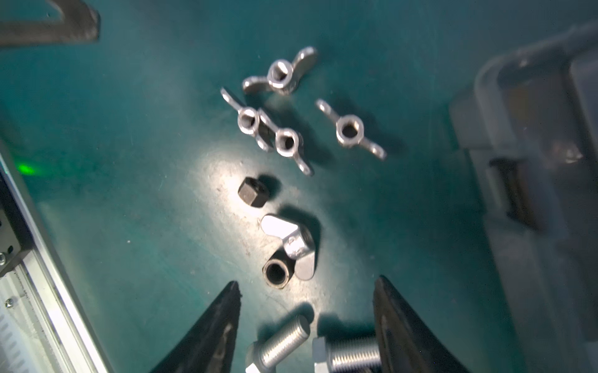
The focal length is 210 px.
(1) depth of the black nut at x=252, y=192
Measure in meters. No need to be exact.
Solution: roughly 0.15 m
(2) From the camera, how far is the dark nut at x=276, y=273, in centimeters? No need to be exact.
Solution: roughly 16 cm
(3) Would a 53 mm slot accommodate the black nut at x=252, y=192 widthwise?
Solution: yes
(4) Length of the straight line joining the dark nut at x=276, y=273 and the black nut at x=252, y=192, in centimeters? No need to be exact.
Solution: roughly 6 cm
